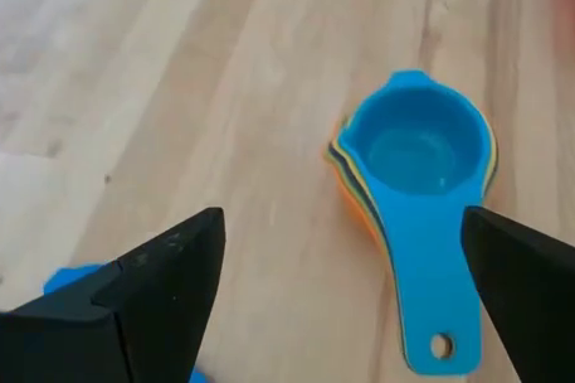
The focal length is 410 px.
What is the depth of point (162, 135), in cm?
28.2
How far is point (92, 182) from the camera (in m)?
0.269
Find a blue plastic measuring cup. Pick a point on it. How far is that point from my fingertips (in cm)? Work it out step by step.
Where the fingertips would meet: pixel (346, 231), depth ~ 11.0 cm
Blue plastic measuring cup: pixel (415, 137), depth ~ 21.6 cm
Ahead = object depth - fingertip depth = 21.6 - 11.0 = 10.6 cm
Right of the fingertips ~ 4.7 cm
Down from the fingertips ~ -3.1 cm
Total distance = sqrt(ahead**2 + right**2 + down**2) = sqrt(10.6**2 + 4.7**2 + (-3.1)**2) = 12.0 cm
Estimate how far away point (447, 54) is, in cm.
29.5
